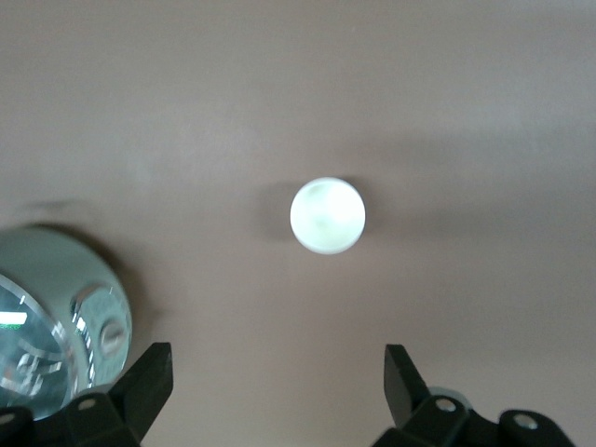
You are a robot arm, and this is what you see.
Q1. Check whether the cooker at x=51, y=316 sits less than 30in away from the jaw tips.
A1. Yes.

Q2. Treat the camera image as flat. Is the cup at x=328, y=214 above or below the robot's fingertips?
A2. Above.

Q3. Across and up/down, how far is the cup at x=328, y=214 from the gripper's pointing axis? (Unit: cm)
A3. Right by 3.9cm; up by 5.6cm.

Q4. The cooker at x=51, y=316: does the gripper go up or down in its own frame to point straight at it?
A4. Down.

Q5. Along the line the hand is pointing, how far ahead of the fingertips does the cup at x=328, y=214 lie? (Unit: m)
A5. Roughly 0.224m.

